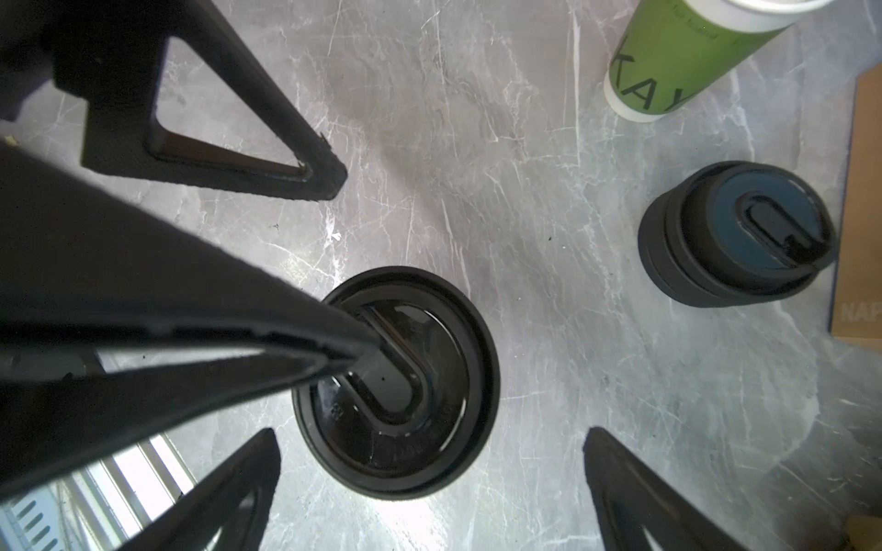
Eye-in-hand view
you're the gripper. is the lid seen at (396, 381) less than 0.04 m from your fingertips? Yes or no? Yes.
